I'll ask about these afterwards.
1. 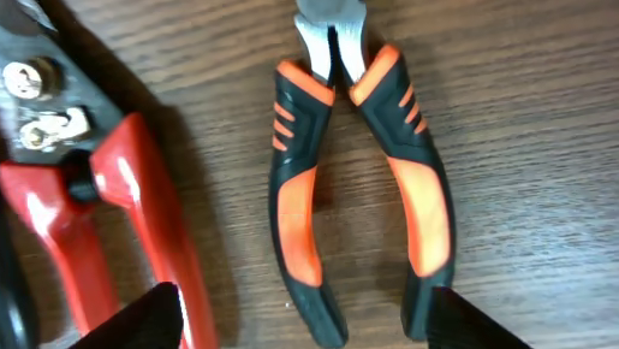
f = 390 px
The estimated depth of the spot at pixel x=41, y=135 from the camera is 11.4 cm.
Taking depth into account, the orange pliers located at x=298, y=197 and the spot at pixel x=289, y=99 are 2.8 cm apart.
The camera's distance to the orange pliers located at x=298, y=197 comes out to 11.0 cm.
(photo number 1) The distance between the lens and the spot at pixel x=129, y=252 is 13.7 cm.
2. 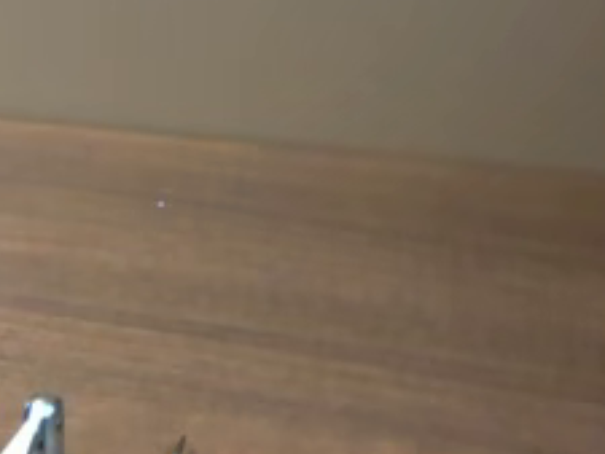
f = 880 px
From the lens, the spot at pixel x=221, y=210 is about 53.4 cm away.
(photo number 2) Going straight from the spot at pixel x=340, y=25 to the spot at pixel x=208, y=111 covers 10.5 cm.
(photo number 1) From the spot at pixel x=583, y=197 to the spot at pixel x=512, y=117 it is 3.5 cm.
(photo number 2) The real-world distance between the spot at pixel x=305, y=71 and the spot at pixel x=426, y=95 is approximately 8.0 cm.
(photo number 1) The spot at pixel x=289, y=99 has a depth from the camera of 10.1 cm.
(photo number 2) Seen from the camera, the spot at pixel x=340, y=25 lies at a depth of 58.8 cm.
